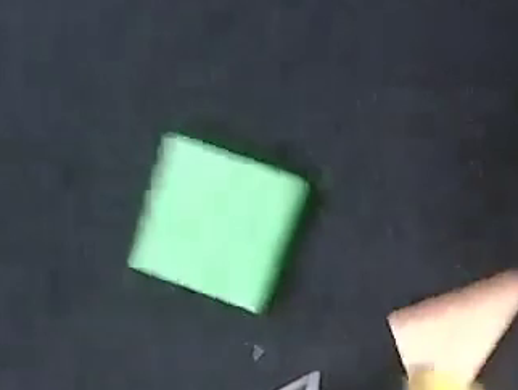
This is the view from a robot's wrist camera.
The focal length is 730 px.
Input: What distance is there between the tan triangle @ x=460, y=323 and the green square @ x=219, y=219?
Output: I get 0.062 m.
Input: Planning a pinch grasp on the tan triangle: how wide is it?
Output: 0.020 m, roughly.
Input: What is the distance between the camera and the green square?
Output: I'd say 0.170 m.
